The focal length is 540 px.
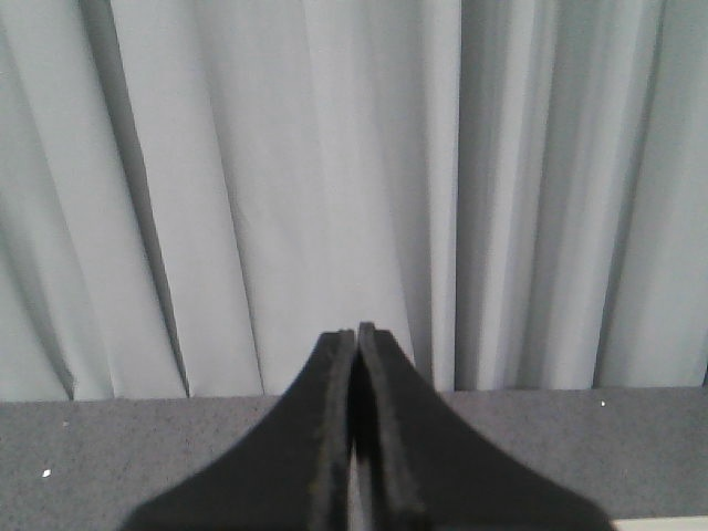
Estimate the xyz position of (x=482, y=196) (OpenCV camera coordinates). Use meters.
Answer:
(0.145, -0.050, 0.613)

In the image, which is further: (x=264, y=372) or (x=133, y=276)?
(x=264, y=372)

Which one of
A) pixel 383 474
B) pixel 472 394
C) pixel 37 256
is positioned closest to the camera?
pixel 383 474

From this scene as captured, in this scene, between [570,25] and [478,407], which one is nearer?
[570,25]

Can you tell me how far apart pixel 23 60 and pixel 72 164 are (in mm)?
103

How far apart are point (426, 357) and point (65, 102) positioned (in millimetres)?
483

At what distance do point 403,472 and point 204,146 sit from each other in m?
0.52

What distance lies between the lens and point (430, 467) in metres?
0.07

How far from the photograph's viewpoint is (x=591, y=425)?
60.8cm

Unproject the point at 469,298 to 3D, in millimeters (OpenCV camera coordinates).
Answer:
(140, 70, 664)

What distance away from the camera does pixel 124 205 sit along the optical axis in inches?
22.51

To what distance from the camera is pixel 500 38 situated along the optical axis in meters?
0.55

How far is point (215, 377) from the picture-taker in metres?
0.65

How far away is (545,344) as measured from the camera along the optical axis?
0.68 m

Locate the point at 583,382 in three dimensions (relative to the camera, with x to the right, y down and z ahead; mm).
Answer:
(284, 175, 678)

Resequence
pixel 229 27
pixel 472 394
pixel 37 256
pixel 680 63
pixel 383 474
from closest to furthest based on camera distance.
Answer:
pixel 383 474 < pixel 229 27 < pixel 680 63 < pixel 37 256 < pixel 472 394

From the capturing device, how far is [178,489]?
0.205ft

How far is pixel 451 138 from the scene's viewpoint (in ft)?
1.83

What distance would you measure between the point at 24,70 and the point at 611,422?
706 mm

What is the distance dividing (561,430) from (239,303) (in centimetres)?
38.3

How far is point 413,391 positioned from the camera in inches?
3.55

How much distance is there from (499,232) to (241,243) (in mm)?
291
